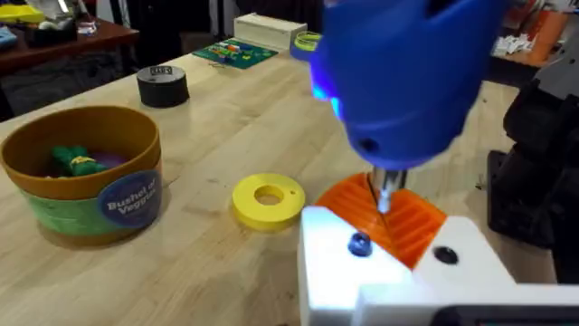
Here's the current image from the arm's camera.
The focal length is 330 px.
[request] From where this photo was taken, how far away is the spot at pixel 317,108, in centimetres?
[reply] 63.7 cm
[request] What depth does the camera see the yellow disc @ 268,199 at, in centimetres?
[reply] 41.4 cm
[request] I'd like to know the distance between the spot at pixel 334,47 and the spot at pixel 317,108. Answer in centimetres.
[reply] 56.3 cm
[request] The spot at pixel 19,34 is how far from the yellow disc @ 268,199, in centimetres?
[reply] 124.4 cm
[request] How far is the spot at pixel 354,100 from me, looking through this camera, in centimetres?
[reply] 8.7 cm
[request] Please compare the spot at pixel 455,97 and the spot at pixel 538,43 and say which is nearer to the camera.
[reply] the spot at pixel 455,97
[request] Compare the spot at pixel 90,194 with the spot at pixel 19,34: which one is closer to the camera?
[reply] the spot at pixel 90,194
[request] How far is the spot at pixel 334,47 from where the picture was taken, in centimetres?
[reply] 8.2 cm
